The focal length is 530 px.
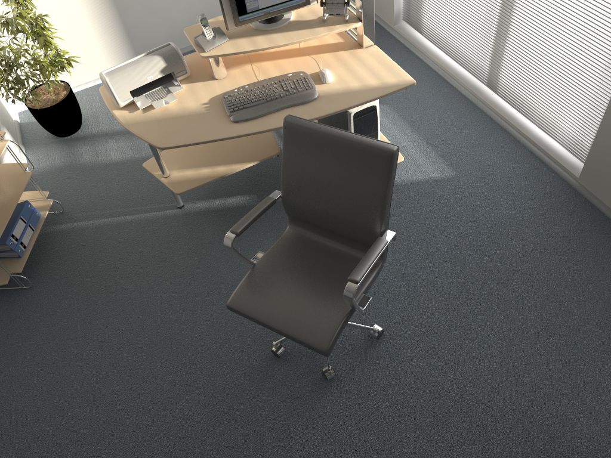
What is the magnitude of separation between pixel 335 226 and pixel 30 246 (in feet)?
6.30

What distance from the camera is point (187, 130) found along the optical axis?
263 cm

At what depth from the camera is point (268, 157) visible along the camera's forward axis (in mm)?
3112

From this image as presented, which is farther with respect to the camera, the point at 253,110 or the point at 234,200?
the point at 234,200

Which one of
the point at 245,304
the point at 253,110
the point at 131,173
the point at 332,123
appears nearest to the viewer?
the point at 245,304

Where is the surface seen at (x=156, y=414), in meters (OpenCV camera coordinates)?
(-0.70, 0.87, 2.49)

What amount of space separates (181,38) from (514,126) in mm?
2736

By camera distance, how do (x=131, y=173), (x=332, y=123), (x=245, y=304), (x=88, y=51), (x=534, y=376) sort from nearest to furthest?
(x=245, y=304), (x=534, y=376), (x=332, y=123), (x=131, y=173), (x=88, y=51)

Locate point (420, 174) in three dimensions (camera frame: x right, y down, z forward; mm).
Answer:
(708, -337, 3262)

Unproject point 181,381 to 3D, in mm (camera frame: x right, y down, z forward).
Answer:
(-607, 747, 2582)

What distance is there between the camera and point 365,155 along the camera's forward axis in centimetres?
199

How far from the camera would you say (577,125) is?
2963 millimetres

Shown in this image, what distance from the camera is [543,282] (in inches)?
106

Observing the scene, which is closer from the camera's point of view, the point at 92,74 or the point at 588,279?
the point at 588,279

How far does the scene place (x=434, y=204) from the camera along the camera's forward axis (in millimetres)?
3099

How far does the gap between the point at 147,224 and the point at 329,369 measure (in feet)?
5.00

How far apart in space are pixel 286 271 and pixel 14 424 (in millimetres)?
1548

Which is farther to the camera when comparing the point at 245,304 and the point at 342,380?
the point at 342,380

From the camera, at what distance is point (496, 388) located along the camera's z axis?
7.82 feet

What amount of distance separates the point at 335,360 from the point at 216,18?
6.49ft

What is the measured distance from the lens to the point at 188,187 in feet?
9.94

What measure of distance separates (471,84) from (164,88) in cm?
209

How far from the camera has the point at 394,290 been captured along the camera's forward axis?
109 inches
